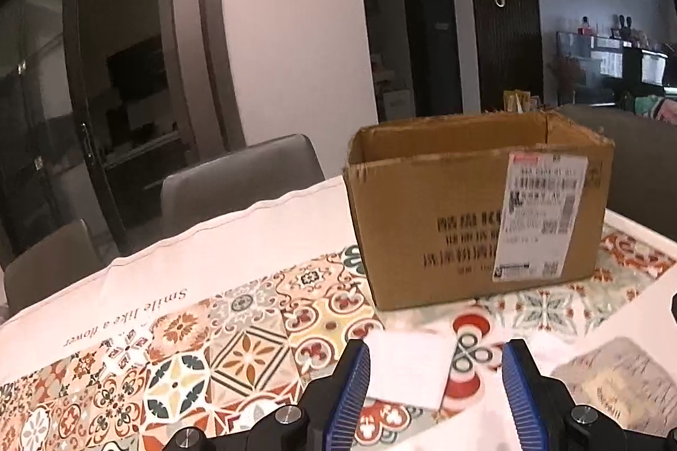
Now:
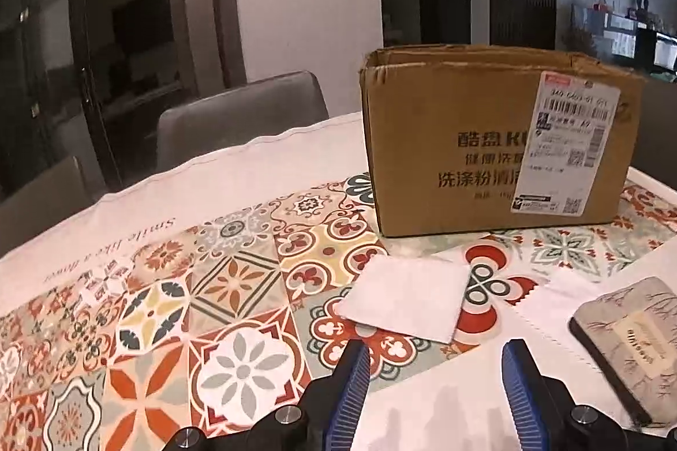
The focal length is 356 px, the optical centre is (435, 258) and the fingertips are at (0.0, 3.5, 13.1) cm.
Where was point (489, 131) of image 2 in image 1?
[465, 214]
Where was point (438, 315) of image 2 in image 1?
[428, 384]
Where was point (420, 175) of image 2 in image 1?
[406, 256]
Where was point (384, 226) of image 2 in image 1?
[379, 302]
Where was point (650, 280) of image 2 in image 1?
[619, 340]
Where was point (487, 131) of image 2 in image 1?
[464, 214]
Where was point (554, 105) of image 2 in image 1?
[524, 182]
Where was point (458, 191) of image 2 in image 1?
[442, 268]
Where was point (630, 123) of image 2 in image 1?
[600, 187]
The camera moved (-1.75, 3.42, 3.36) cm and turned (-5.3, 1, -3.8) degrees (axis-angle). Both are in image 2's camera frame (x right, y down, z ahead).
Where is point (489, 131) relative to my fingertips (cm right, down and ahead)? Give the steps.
Match in image 1: (465, 214)
Lens distortion: too large to triangulate
Depth ≈ 25.4 cm
Right of the camera ≈ 4.0 cm
Down from the camera ≈ -9.6 cm
Offset = (right, down, depth) − fingertips = (4.0, -9.6, 25.4) − (0.0, 3.5, 13.1) = (4.0, -13.1, 12.3) cm
Between the fingers? no
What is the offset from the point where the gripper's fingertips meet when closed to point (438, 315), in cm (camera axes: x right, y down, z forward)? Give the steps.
Match in image 1: (428, 384)
Lens distortion: too large to triangulate
Depth ≈ 23.7 cm
Right of the camera = (x − centre x) × depth / focal length = (438 − 435) × 23.7 / 356 = 0.2 cm
Down from the camera = (y − centre y) × depth / focal length = (315 − 258) × 23.7 / 356 = 3.8 cm
Offset = (right, down, depth) − fingertips = (0.2, 3.8, 23.7) − (0.0, 3.5, 13.1) = (0.2, 0.3, 10.6) cm
Between the fingers? no
